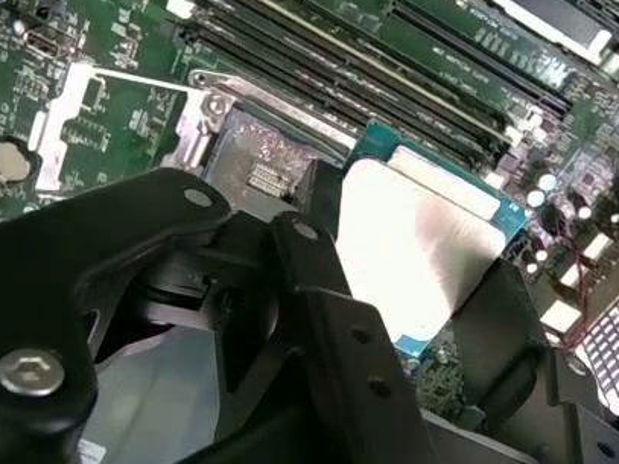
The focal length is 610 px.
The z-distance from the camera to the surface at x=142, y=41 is 273mm.
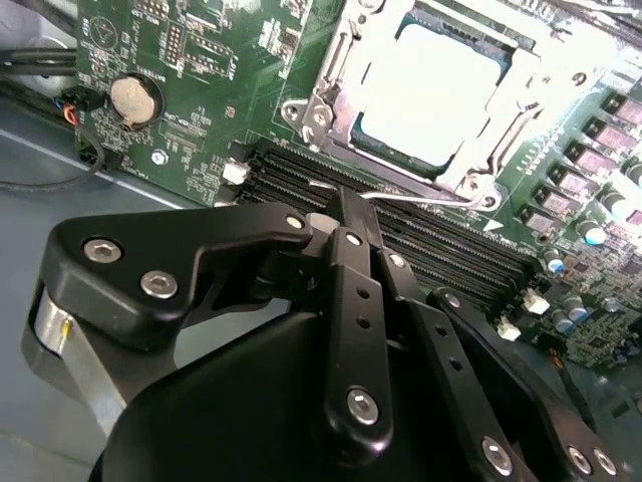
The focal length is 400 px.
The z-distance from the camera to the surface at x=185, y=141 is 184mm.
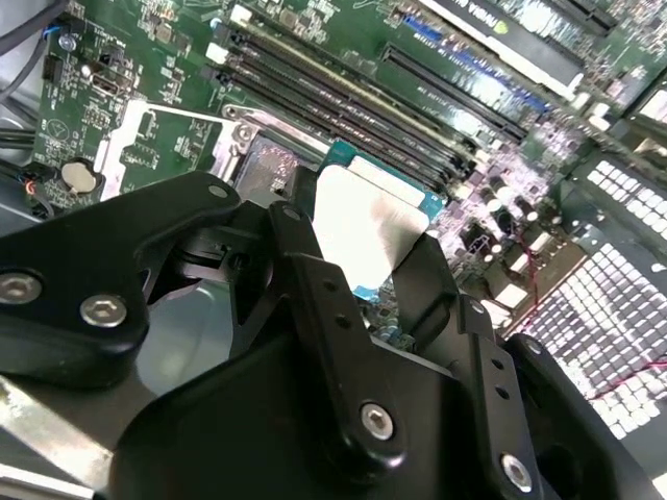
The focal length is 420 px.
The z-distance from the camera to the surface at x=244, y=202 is 115mm.
